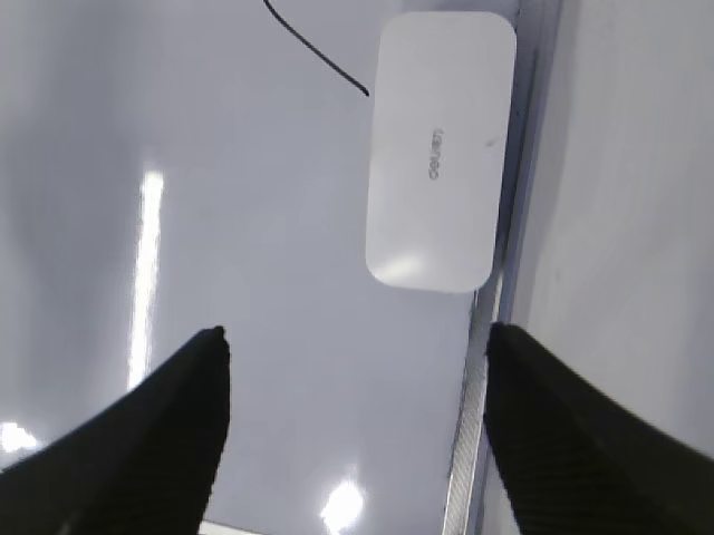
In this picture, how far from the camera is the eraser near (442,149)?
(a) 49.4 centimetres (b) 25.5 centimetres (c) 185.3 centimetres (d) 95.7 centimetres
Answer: (b) 25.5 centimetres
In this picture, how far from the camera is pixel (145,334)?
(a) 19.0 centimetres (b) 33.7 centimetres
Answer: (b) 33.7 centimetres
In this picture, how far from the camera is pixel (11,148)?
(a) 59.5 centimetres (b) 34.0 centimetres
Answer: (b) 34.0 centimetres
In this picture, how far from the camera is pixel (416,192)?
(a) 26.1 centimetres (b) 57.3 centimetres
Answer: (a) 26.1 centimetres
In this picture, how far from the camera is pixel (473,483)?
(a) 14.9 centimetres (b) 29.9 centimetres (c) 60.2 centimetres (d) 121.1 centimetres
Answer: (b) 29.9 centimetres
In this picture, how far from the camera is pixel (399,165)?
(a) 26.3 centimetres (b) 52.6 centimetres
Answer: (a) 26.3 centimetres
